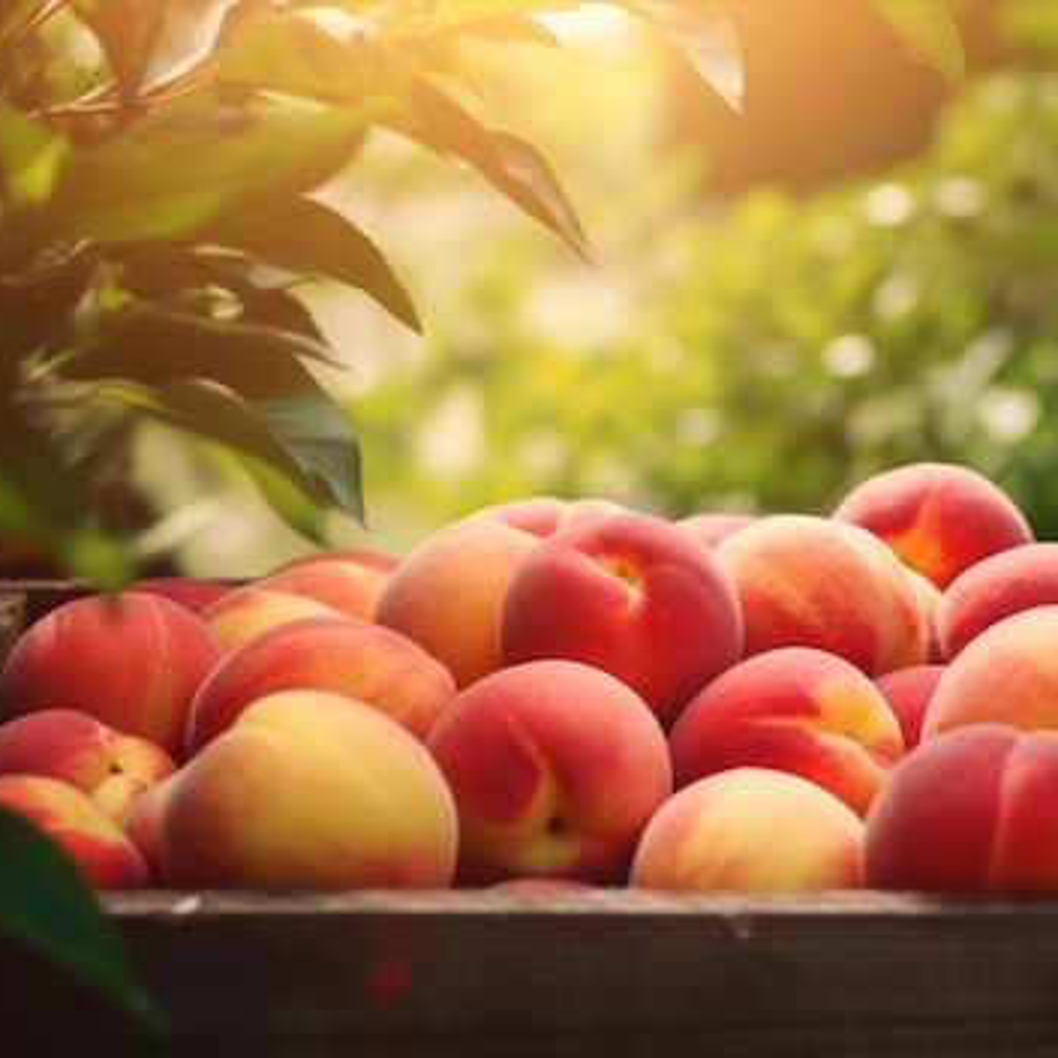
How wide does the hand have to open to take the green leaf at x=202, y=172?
About 2.6 centimeters.
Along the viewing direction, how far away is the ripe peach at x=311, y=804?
About 85.2 centimeters.
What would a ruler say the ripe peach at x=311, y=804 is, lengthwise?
About 7.6 centimeters.
